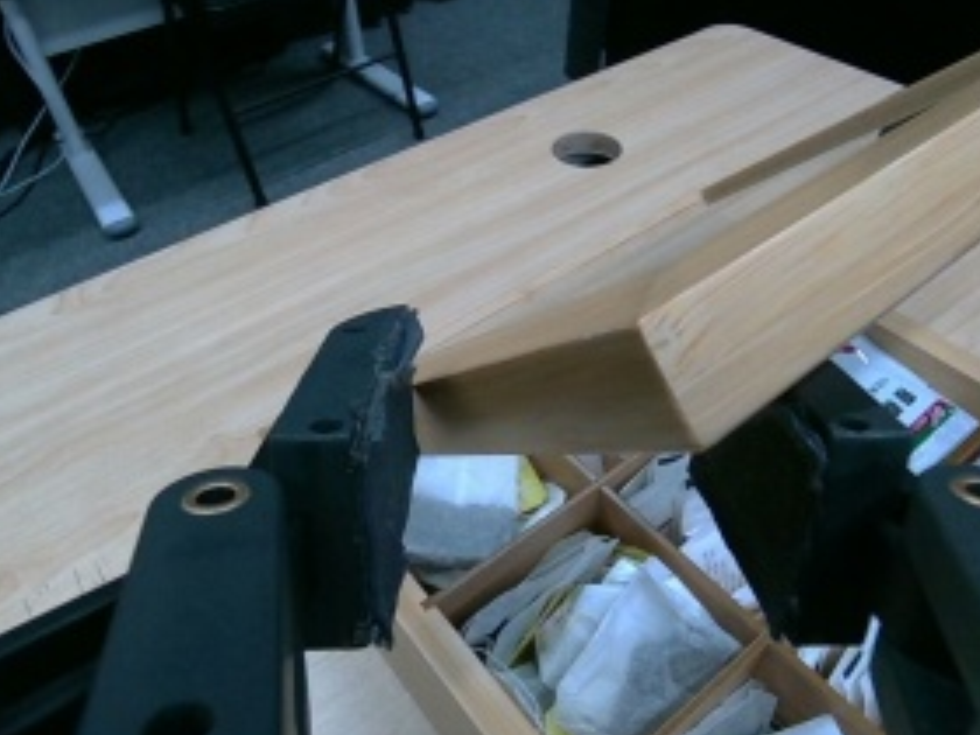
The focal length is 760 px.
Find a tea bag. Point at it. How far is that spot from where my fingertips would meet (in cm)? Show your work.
Where the fingertips would meet: pixel (575, 402), depth ~ 11.2 cm
Tea bag: pixel (652, 652), depth ~ 22.3 cm
Forward = object depth - fingertip depth = 22.3 - 11.2 = 11.1 cm
Right of the fingertips ~ 3.3 cm
Down from the fingertips ~ 7.6 cm
Straight-line distance = sqrt(forward**2 + right**2 + down**2) = sqrt(11.1**2 + 3.3**2 + 7.6**2) = 13.9 cm
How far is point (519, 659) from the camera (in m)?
0.234
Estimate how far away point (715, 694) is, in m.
0.213
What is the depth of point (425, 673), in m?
0.241
